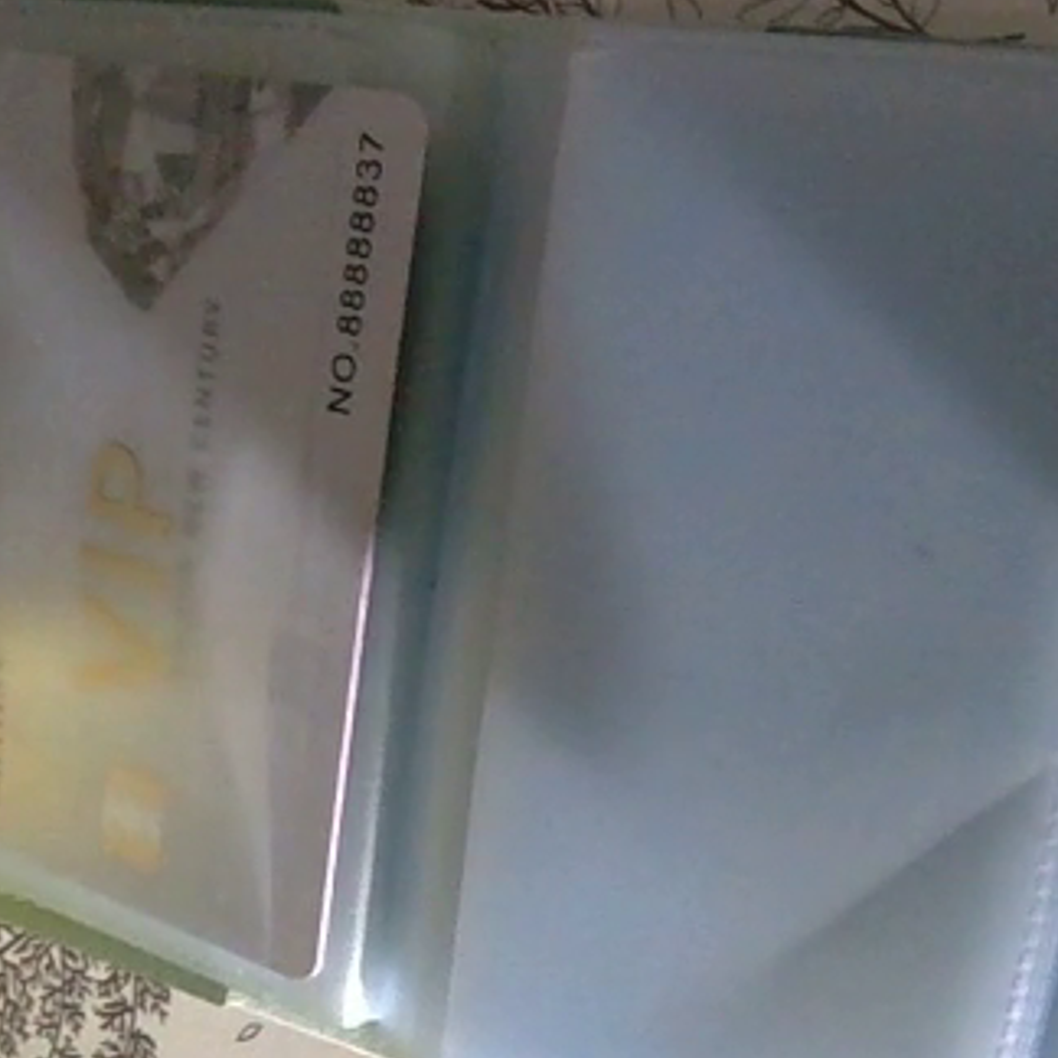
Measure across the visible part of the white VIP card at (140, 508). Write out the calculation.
Real span ≈ 9.0 cm
Edges: (88, 923), (195, 71)
Apparent span = √((195 - 88)² + (923 - 71)²) = 859 px
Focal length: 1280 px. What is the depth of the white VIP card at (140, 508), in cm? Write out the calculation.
Depth = focal length × real span / apparent span = 1280 × 9.0 / 859 = 13.4 cm
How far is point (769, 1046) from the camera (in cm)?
11.2
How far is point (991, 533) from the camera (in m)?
0.099
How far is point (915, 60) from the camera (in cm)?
9.7
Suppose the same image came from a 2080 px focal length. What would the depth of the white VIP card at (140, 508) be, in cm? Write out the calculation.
Depth = focal length × real span / apparent span = 2080 × 9.0 / 859 = 21.8 cm
